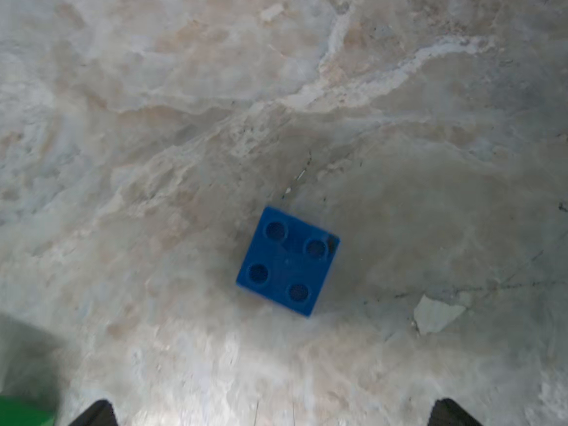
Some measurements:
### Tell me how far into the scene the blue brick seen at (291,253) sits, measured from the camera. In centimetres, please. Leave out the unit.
13

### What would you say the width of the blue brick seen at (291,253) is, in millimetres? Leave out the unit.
32

